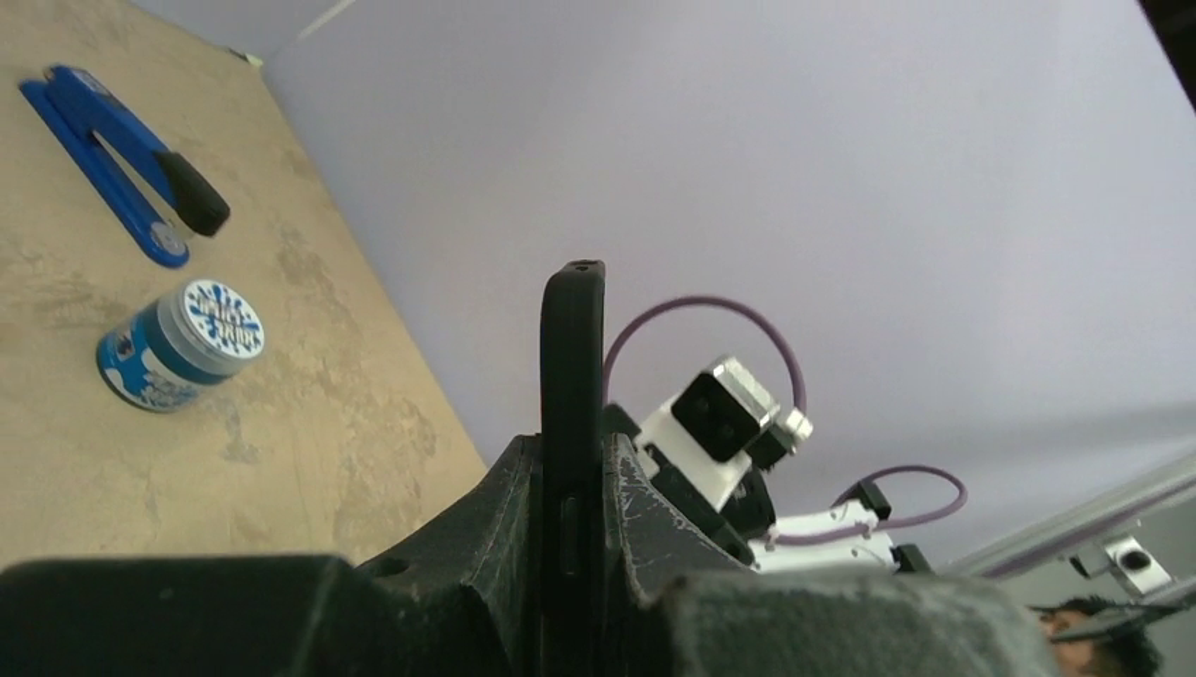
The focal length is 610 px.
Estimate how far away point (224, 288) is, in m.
0.40
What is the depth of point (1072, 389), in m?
0.73
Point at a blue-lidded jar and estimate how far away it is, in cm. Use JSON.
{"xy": [188, 342], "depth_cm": 35.8}
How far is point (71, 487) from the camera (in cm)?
31.9
